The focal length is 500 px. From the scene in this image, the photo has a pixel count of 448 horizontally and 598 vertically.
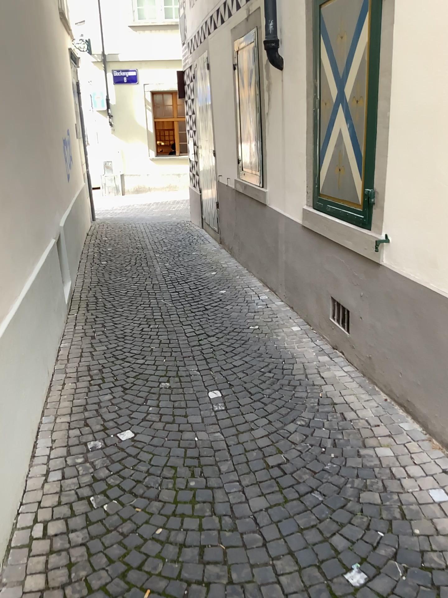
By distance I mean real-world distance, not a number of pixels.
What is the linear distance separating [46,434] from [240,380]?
1.29 metres

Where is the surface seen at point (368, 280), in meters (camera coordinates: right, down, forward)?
(0.92, -0.08, 3.13)

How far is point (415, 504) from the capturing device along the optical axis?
2174 mm

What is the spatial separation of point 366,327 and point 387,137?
1.19 m

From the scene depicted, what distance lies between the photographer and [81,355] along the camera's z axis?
378cm

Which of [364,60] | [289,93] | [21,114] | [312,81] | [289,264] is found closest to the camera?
[364,60]

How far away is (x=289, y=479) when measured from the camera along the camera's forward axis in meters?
2.42

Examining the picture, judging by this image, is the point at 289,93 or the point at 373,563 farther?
the point at 289,93

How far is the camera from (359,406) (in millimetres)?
2963

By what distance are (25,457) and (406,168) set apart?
91.4 inches

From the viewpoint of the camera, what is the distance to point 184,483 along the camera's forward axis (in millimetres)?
2406

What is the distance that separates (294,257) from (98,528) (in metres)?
2.94

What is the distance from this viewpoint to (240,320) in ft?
14.8

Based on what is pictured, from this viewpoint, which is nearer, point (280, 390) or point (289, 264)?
point (280, 390)

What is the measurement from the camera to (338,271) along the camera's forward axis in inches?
140

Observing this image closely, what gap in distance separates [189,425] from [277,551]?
1030mm

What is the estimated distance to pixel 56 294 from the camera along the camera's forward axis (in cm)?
409

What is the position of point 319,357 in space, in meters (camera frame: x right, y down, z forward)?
(0.72, 0.48, 3.66)

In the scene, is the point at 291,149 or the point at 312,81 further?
the point at 291,149

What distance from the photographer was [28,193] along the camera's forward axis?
3289mm

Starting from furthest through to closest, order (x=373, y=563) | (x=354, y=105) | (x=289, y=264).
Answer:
(x=289, y=264) → (x=354, y=105) → (x=373, y=563)

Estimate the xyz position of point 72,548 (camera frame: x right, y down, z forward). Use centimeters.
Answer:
(-61, 103, 200)

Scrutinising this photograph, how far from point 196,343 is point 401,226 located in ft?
6.38
